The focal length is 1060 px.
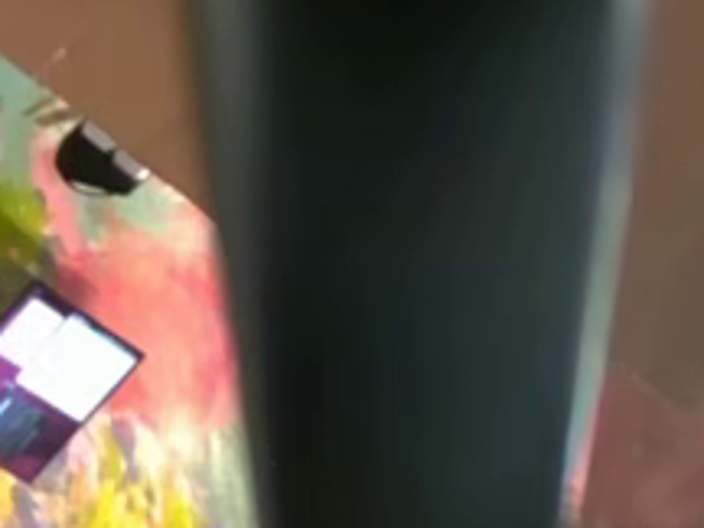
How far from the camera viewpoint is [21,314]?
8.300 feet

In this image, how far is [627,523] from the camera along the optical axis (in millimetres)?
2916

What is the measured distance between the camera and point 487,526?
0.061 meters

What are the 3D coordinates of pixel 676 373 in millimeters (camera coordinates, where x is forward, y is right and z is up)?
(1005, 314, -105)

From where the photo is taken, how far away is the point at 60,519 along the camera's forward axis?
2869 millimetres

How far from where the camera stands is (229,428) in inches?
109.16

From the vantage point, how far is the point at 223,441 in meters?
2.790

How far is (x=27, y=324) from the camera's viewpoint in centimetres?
255.5

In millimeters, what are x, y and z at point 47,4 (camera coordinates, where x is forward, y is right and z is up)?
(930, -263, 226)

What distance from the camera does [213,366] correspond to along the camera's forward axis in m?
2.707

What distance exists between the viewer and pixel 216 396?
2.741 metres
